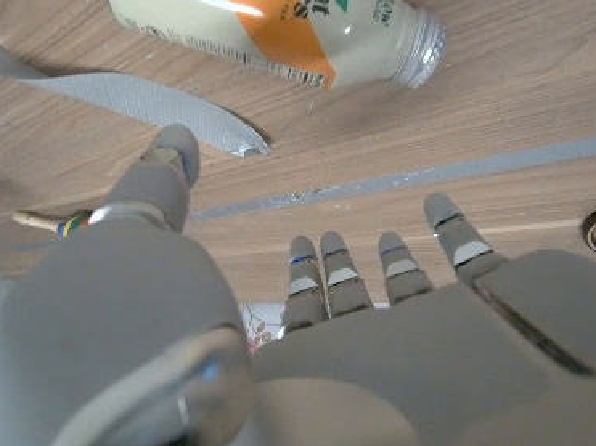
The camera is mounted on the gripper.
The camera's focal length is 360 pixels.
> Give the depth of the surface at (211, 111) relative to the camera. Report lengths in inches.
approx. 12.2 inches
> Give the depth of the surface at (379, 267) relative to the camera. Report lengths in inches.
approx. 19.6 inches
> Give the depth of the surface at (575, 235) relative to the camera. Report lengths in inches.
approx. 15.3 inches
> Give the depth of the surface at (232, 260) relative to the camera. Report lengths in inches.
approx. 22.4 inches
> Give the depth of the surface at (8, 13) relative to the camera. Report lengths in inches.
approx. 11.0 inches
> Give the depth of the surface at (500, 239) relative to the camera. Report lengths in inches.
approx. 16.4 inches
